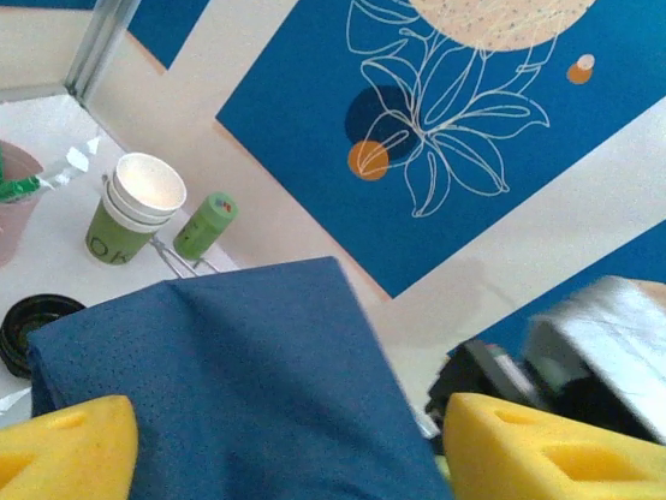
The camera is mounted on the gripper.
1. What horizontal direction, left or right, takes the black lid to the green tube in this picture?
right
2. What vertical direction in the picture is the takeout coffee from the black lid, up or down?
up
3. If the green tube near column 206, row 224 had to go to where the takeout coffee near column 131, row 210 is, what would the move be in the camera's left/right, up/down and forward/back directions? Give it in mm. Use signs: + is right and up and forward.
-63, +9, -138
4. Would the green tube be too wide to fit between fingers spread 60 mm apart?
No.
